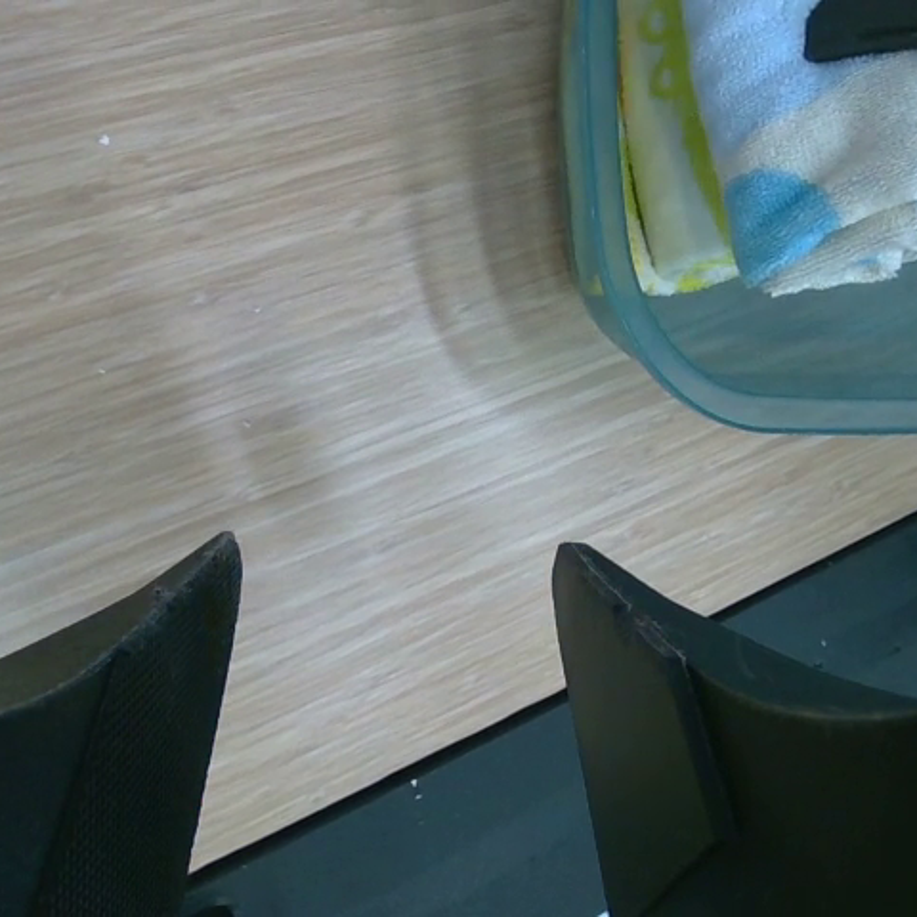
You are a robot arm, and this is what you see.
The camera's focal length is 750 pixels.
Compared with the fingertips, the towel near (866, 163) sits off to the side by 12.3 cm to the right.
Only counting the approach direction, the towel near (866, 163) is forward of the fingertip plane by 10.5 cm.
